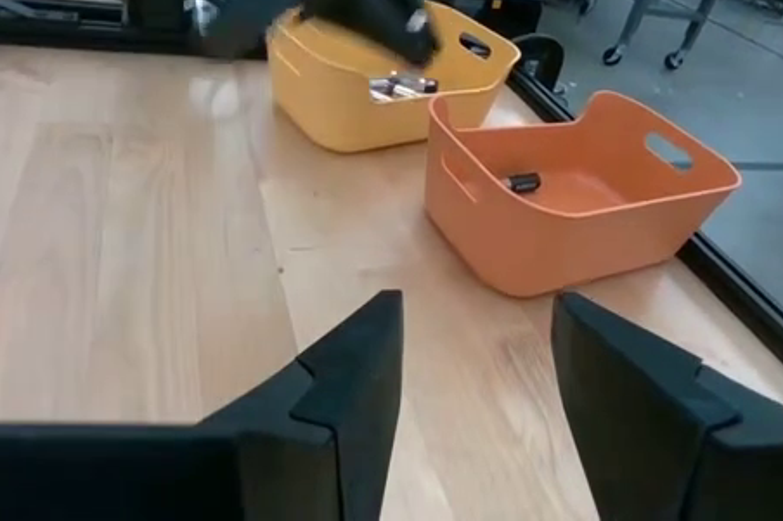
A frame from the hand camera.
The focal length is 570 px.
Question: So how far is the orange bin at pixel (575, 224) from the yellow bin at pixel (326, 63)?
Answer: Looks like 20.8 cm.

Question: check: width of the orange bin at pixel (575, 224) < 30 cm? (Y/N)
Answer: Y

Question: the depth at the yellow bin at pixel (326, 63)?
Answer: I'd say 40.0 cm.

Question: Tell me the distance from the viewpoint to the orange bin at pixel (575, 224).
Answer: 31.9 cm, roughly.

